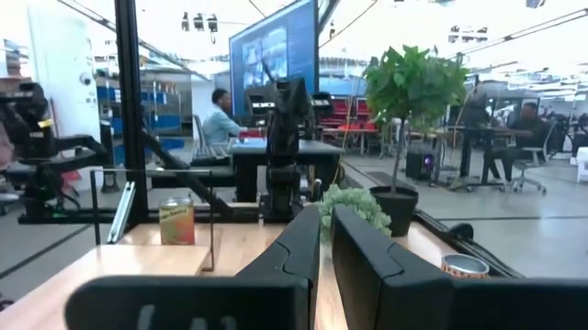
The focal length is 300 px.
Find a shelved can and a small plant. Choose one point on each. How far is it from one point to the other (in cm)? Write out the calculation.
Shelved can: at (176, 207), depth ≈ 56.5 cm
Small plant: at (356, 197), depth ≈ 53.3 cm
Offset in the image plane ≈ 33.2 cm
Depth offset = 56.5 - 53.3 = 3.2 cm
Distance = √(offset in the image plane² + depth offset²) = √(33.2² + 3.2²) = 33.4 cm
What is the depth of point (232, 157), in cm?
109.0
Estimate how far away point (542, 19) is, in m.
4.024
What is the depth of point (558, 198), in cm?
379.0
